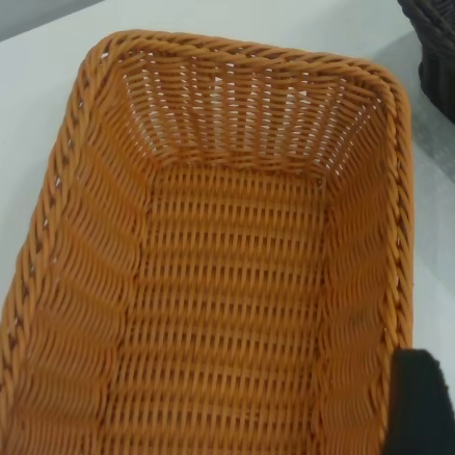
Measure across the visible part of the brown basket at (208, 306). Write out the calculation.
Actual size ≈ 20.5 cm
Edges: (19, 255), (411, 313)
Apparent size = √((411 - 19)² + (313 - 255)²) = 396 px
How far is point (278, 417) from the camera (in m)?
0.38
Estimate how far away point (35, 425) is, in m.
0.32
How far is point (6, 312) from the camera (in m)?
0.32
